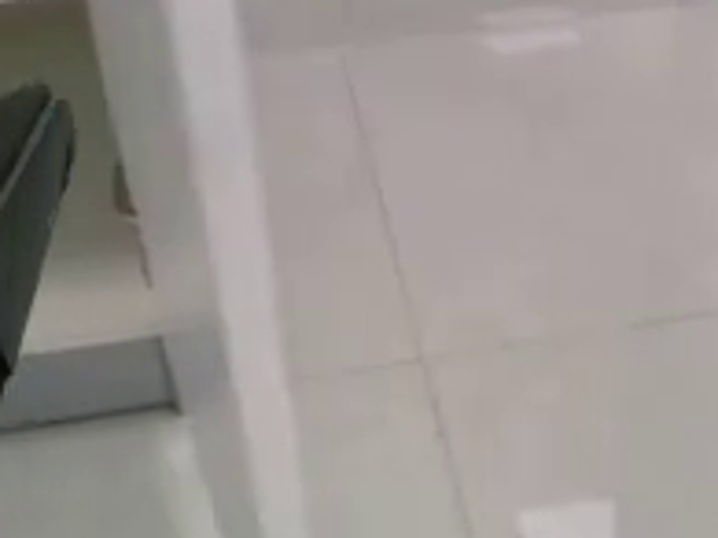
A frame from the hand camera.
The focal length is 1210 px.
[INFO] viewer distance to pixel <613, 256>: 107.3 centimetres
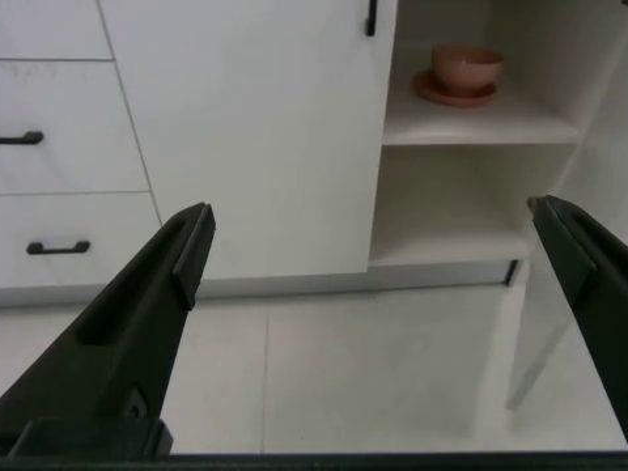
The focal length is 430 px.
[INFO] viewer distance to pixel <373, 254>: 92.6 centimetres
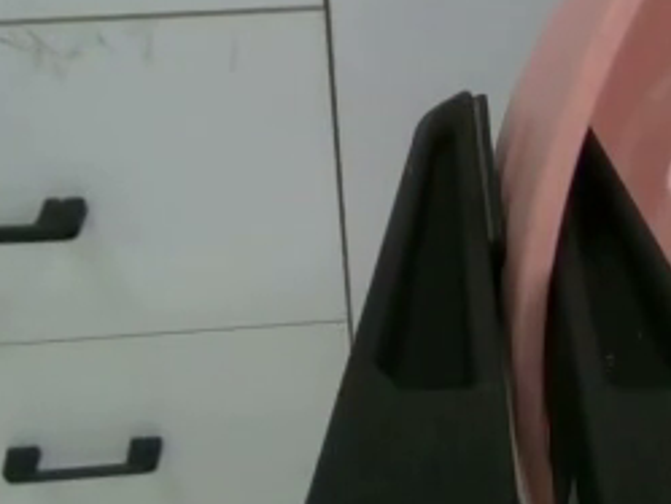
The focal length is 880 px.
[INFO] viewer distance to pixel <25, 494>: 67.6 centimetres
